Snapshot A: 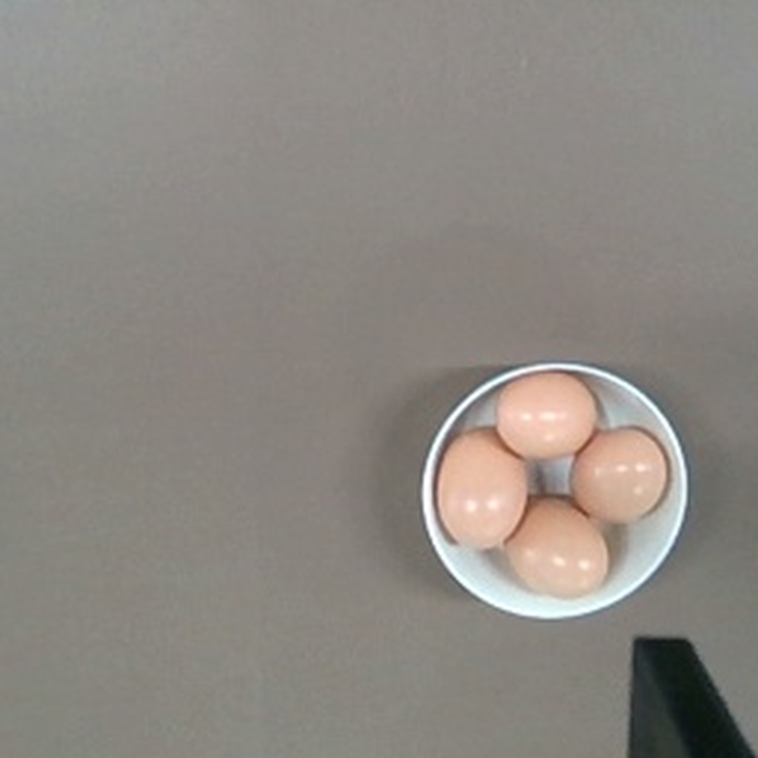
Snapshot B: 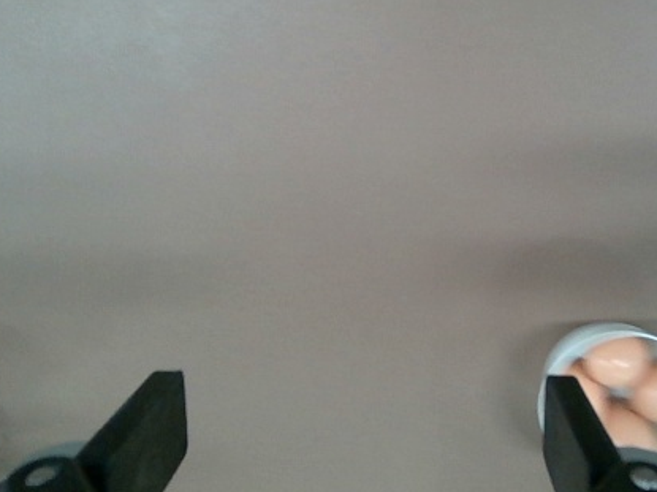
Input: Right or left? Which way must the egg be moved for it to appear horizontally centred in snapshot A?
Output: left
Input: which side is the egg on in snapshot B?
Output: right
